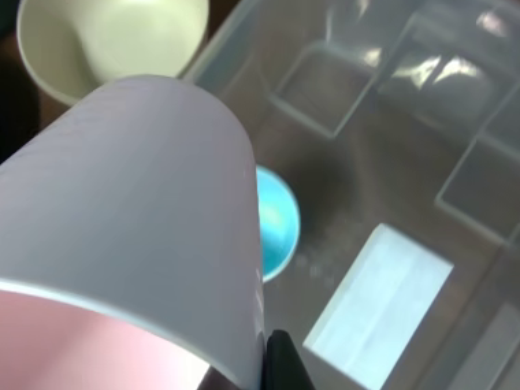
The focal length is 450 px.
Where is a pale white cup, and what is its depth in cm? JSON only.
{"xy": [112, 15], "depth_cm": 44.0}
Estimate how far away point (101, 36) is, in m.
0.439
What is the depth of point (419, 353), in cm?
36.1
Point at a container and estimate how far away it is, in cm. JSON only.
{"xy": [474, 143], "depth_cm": 38.7}
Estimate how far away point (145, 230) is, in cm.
8.1
